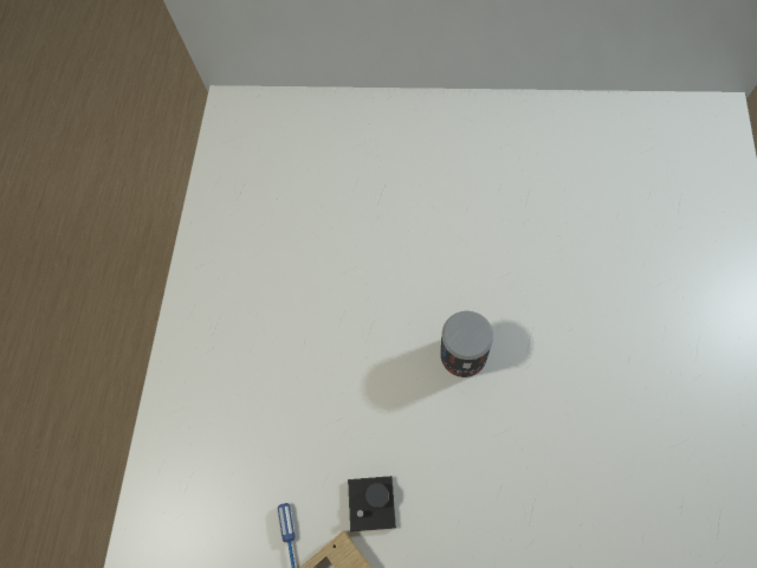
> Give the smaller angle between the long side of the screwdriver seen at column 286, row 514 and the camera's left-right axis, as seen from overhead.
Approximately 77 deg
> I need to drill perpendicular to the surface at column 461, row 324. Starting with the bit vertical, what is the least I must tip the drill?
Approximately 0 deg
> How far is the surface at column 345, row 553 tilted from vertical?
Approximately 90 deg
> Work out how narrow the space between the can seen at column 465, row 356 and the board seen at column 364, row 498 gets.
Approximately 0.181 meters
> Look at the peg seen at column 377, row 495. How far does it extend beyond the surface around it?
Approximately 0.024 meters
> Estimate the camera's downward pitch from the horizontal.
Approximately 67 deg
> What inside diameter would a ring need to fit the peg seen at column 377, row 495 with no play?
Approximately 0.033 meters
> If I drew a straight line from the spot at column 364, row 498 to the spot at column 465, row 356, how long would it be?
Approximately 0.256 meters
